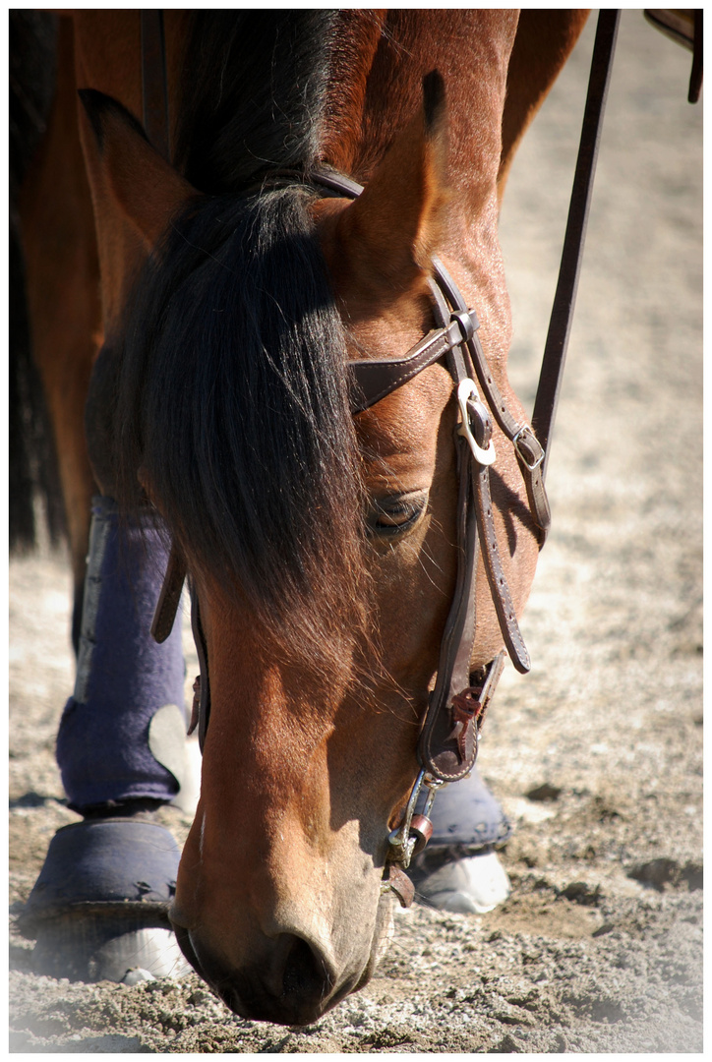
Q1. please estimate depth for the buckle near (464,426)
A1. approx. 97.5 centimetres

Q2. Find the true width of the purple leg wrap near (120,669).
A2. approx. 10.6 centimetres

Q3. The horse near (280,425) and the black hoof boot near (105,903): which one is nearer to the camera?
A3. the horse

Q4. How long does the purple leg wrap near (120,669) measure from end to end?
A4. approx. 29.7 centimetres

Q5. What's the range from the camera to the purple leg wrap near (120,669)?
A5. approx. 129.9 centimetres

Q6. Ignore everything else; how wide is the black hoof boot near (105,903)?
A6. approx. 15.5 centimetres

